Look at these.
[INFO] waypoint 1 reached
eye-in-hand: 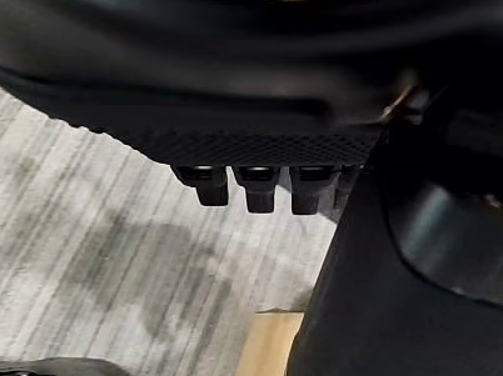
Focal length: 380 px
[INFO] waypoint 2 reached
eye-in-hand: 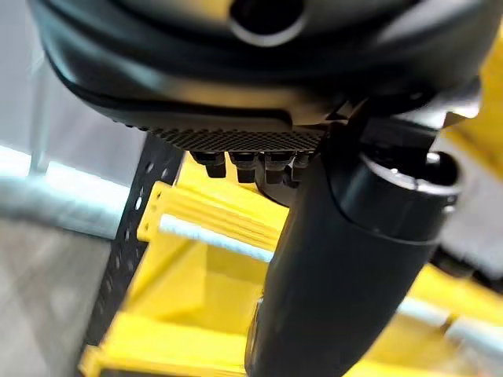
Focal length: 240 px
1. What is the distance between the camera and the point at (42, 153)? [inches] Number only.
38.4
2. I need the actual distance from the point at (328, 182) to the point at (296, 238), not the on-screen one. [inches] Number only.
0.9
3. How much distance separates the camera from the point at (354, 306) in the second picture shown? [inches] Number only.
2.8
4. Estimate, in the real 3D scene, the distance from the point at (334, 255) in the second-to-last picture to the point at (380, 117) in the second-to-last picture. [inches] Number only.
1.0
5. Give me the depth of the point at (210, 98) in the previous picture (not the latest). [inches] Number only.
2.5
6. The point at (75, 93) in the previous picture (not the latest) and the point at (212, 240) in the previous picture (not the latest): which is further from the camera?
point at (212, 240) in the previous picture (not the latest)
